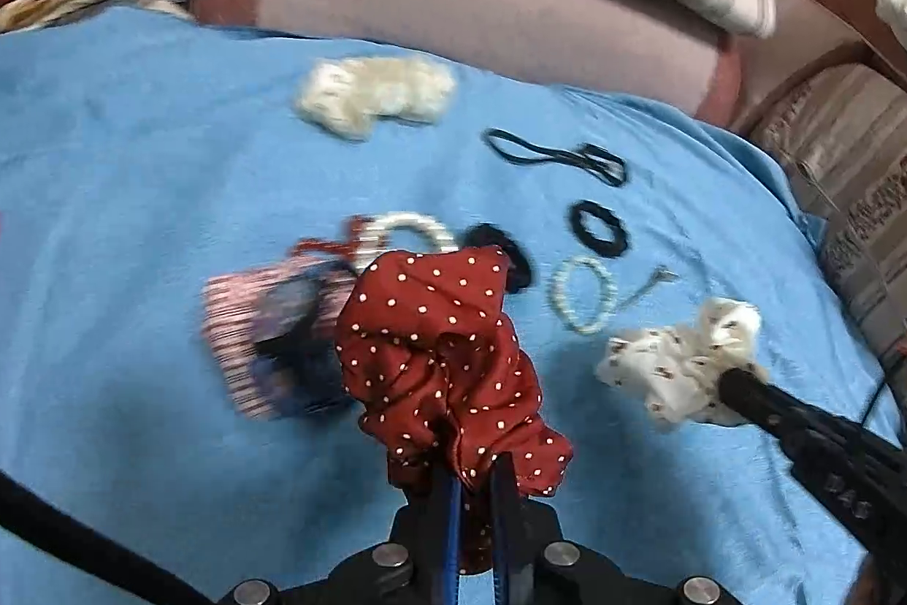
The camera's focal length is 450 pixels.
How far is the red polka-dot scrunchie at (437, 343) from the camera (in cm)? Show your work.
True span ≈ 5.0 cm
Opposite edges: (369, 434), (536, 377)
Apparent span = √((536 − 369)² + (434 − 377)²) = 176 px
Depth = focal length × true span / apparent span = 450 × 5.0 / 176 = 12.8 cm
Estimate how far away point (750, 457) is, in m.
0.27
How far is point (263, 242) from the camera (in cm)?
23.0
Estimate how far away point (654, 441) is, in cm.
25.5
